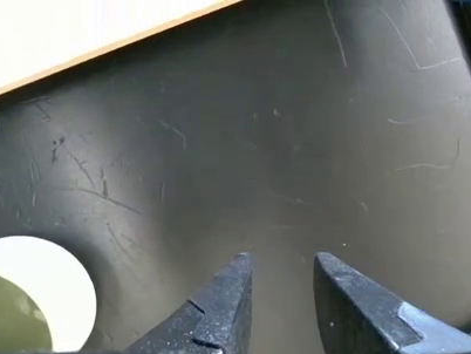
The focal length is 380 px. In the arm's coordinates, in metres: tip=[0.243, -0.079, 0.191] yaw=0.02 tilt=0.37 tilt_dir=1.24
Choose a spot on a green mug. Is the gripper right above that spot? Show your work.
Green mug: pixel (0, 300)
Where the gripper would land: (235, 230)
Gap right in the image ≈ -0.174 m
Gap up in the image ≈ -0.051 m
Image right, in the arm's axes = (cos(yaw), sin(yaw)) = (cos(0.02), sin(0.02)) = (1.000, 0.020)
Image up, in the arm's axes = (-sin(yaw), cos(yaw)) = (-0.020, 1.000)
Move = gap right * image right + gap up * image up = -0.174 * (1.000, 0.020) + (-0.051) * (-0.020, 1.000) = (-0.173, -0.054) m
Target = tip + move = (0.243, -0.079) + (-0.173, -0.054) = (0.070, -0.133) m
Distance to move = sqrt((-0.173)^2 + (-0.054)^2) = 0.181 m
Lined up (within 0.02 m)? 0.181 >= 0.02, so no
